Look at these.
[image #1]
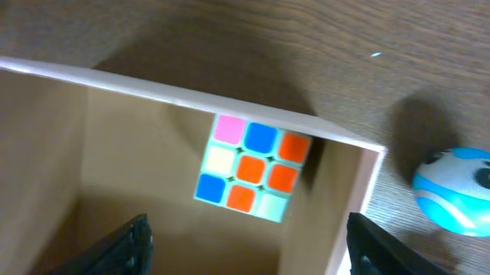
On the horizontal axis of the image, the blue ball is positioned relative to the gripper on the right.
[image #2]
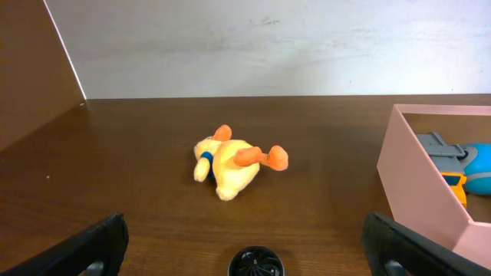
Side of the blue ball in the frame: right.
